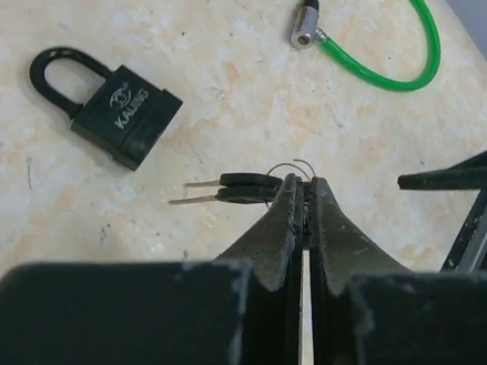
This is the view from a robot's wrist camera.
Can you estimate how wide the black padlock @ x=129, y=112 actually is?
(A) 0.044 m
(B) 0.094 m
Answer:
(A)
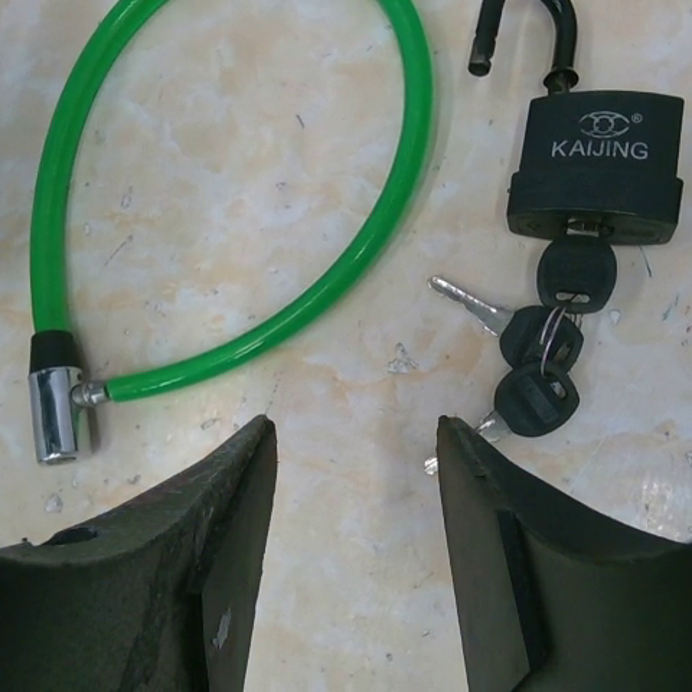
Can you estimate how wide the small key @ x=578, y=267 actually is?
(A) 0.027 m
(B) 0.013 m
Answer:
(A)
